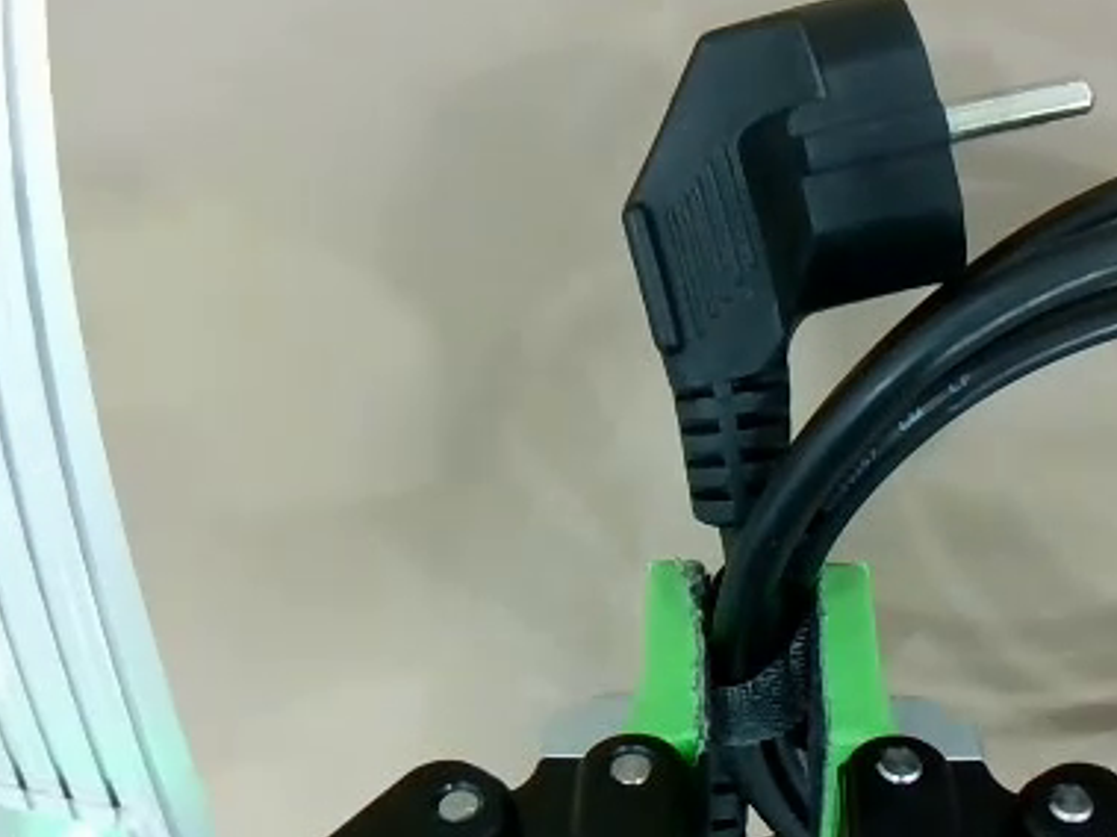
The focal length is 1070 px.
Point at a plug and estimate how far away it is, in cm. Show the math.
Pixel: (800, 184)
Edge pixels: (664, 122), (881, 294)
Apparent size = √((881 − 664)² + (294 − 122)²) = 277 px
True size ≈ 3.2 cm
Depth = focal length × true size ÷ apparent size = 1070 × 3.2 ÷ 277 = 12.4 cm
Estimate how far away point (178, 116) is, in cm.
17.4
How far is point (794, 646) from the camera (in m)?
0.142
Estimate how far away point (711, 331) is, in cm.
12.4
